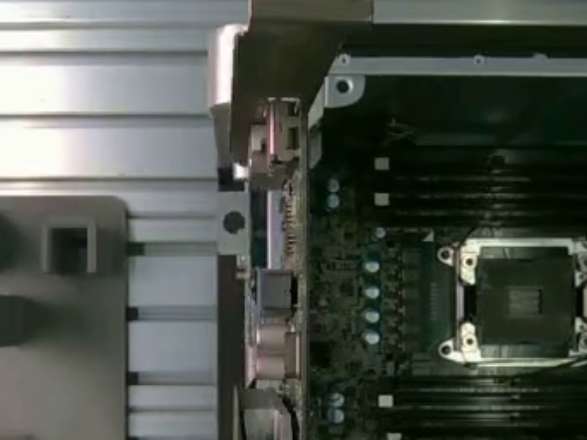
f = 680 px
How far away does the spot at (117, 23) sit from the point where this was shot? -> It's 43.2 centimeters away.
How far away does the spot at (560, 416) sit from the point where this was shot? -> It's 39.8 centimeters away.
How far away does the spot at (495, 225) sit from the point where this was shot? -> It's 41.1 centimeters away.
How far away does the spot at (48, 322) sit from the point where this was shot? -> It's 39.8 centimeters away.
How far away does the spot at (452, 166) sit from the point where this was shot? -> It's 41.2 centimeters away.
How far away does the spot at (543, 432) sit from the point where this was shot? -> It's 39.6 centimeters away.
